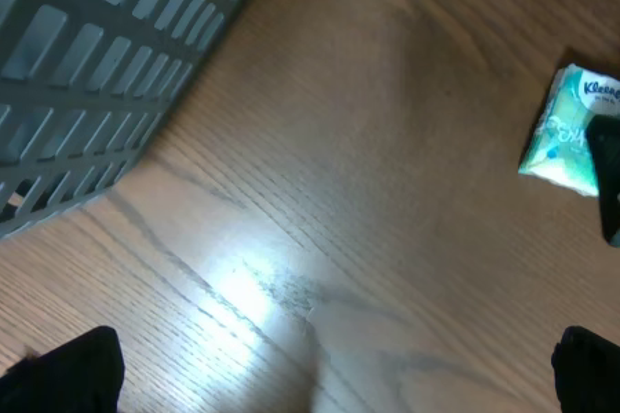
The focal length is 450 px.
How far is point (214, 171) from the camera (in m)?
0.332
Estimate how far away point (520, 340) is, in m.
0.330
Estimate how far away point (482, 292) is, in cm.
32.8
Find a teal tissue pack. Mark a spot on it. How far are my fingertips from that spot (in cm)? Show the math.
Where the fingertips would meet: pixel (329, 355), depth ≈ 9.5 cm
Teal tissue pack: pixel (586, 94), depth ≈ 28.1 cm
Ahead = object depth - fingertip depth = 28.1 - 9.5 = 18.6 cm
Right of the fingertips ≈ 16.0 cm
Down from the fingertips ≈ -9.9 cm
Total distance = √(ahead² + right² + down²) = √(18.6² + 16.0² + (-9.9)²) = 26.5 cm
